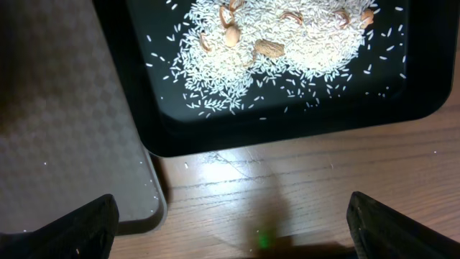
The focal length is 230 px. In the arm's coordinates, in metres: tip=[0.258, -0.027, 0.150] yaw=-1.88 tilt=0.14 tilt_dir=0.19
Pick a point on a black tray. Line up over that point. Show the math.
Black tray: pixel (177, 133)
Where the gripper would land: (238, 115)
Gap right in the image ≈ -0.067 m
Gap up in the image ≈ -0.024 m
Image right, in the arm's axes = (cos(yaw), sin(yaw)) = (cos(-1.88), sin(-1.88)) = (-0.304, -0.953)
Image up, in the arm's axes = (-sin(yaw), cos(yaw)) = (0.953, -0.304)
Move = gap right * image right + gap up * image up = -0.067 * (-0.304, -0.953) + (-0.024) * (0.953, -0.304) = (-0.003, 0.071) m
New position = tip + move = (0.258, -0.027) + (-0.003, 0.071) = (0.255, 0.044) m
Length of the move = sqrt((-0.003)^2 + 0.071^2) = 0.071 m
Lined up to begin with (within 0.02 m)? 0.071 >= 0.02, so no
